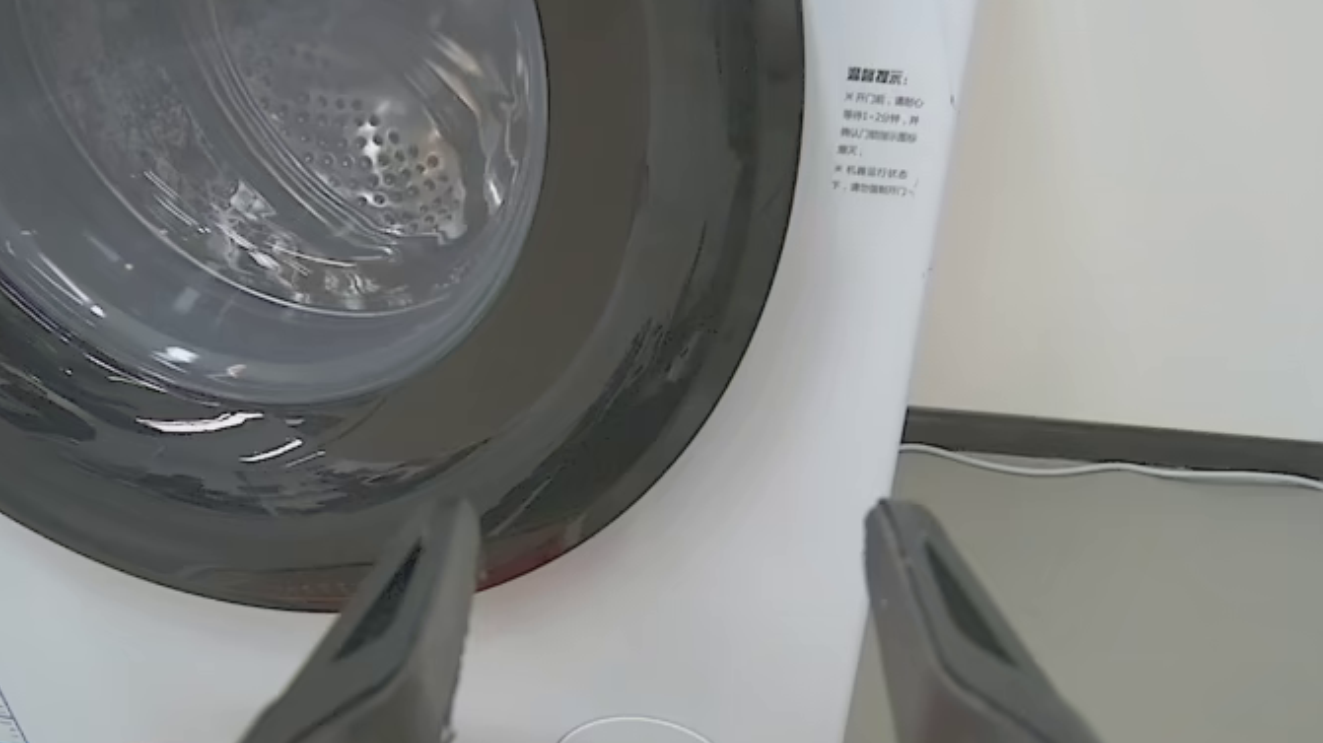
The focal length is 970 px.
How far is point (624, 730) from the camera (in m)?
0.539
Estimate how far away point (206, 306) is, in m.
0.460
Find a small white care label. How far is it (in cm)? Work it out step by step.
Position in the image: (880, 152)
Opposite edges: (875, 198), (886, 65)
Size in the image = √((886 − 875)² + (198 − 65)²) = 133 px
Actual size ≈ 4.9 cm
Distance = focal length × actual size / size in the image = 970 × 4.9 / 133 = 35.7 cm
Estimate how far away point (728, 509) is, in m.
0.449
